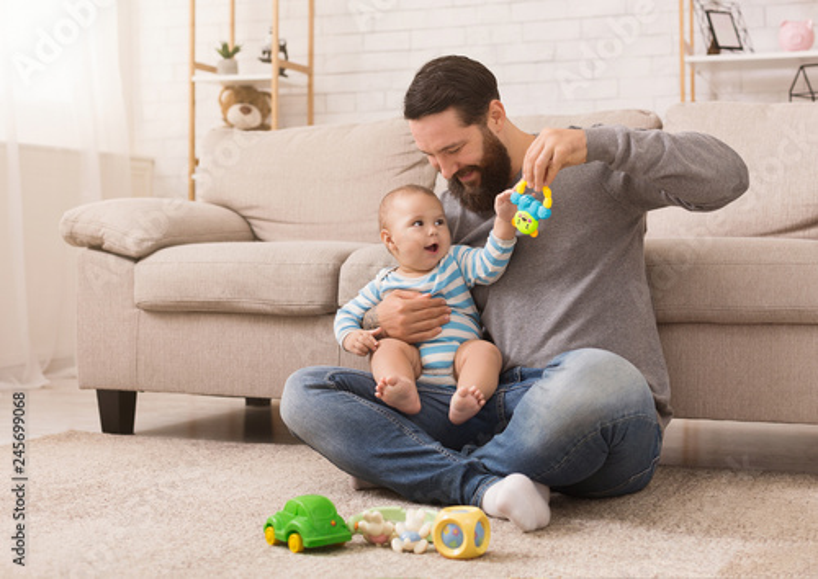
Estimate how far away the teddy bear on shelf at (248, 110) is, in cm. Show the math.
Opposite edges: (220, 107), (271, 107)
True size: about 21.3 cm
Apparent size = 271 - 220 = 51 px
Focal length: about 1010 px
Depth = focal length * true size / apparent size = 1010 * 21.3 / 51 = 421.8 cm
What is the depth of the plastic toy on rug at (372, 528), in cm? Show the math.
Opposite edges: (361, 514), (391, 539)
True size: about 5.5 cm
Apparent size = sqrt((391 - 361)^2 + (539 - 514)^2) = 39 px
Depth = focal length * true size / apparent size = 1010 * 5.5 / 39 = 142.4 cm
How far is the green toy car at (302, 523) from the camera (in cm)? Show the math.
Opposite edges: (264, 535), (345, 520)
True size: about 11.3 cm
Apparent size = sqrt((345 - 264)^2 + (535 - 520)^2) = 82 px
Depth = focal length * true size / apparent size = 1010 * 11.3 / 82 = 139.2 cm
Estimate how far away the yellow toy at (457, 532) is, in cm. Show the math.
Opposite edges: (431, 532), (491, 532)
True size: about 8.0 cm
Apparent size = 491 - 431 = 60 px
Depth = focal length * true size / apparent size = 1010 * 8.0 / 60 = 134.7 cm
